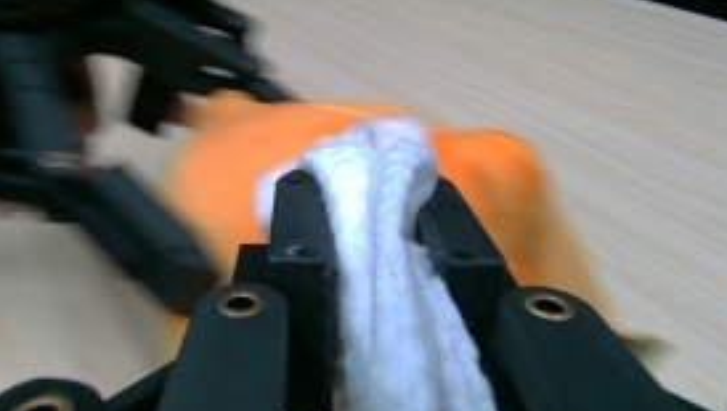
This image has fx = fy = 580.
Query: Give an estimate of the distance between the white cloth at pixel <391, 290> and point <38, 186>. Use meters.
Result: 0.096 meters
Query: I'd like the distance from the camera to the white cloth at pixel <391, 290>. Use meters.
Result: 0.080 meters
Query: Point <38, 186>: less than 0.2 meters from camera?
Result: yes
